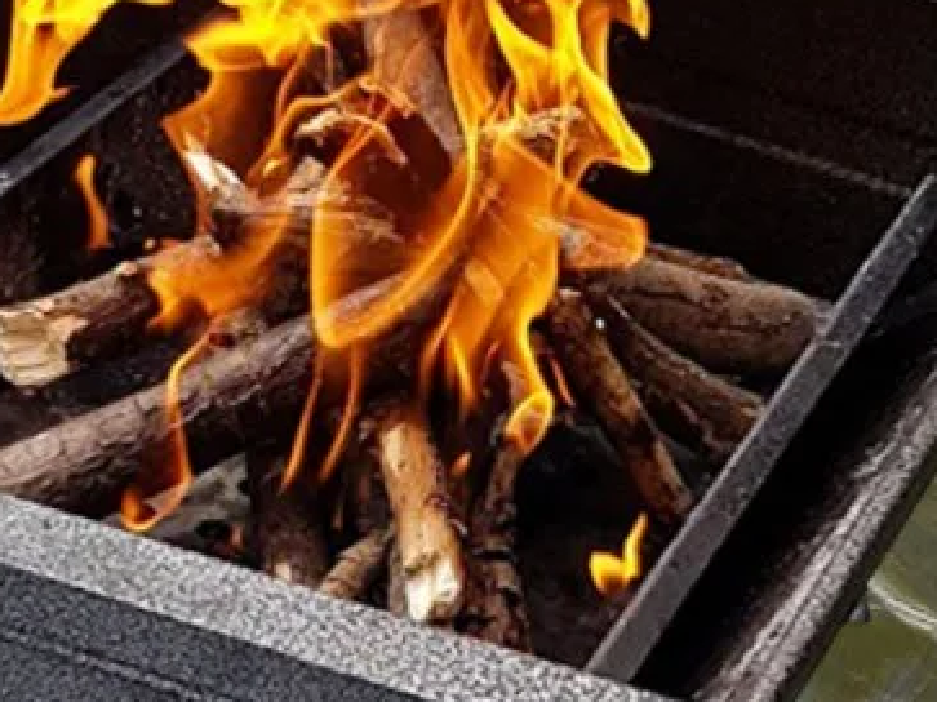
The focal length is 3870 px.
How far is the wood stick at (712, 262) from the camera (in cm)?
113.2
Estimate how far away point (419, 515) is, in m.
1.017
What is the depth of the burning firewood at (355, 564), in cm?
103.9
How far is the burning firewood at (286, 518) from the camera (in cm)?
106.6
